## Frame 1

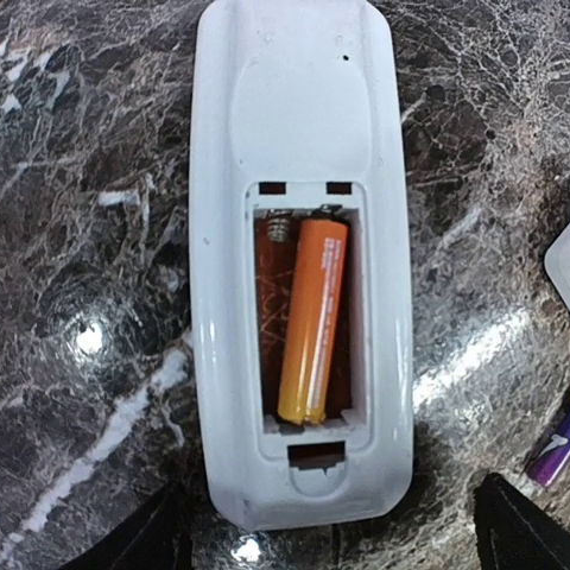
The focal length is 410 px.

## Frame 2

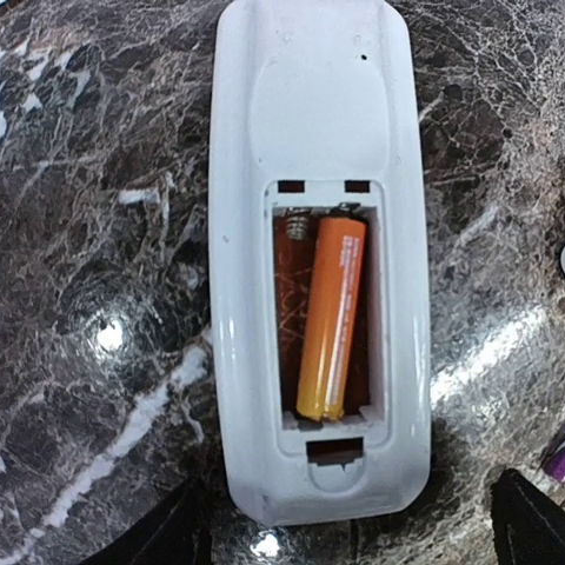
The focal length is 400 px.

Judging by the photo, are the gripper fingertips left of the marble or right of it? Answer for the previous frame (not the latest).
left

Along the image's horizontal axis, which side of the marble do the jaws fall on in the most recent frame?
left

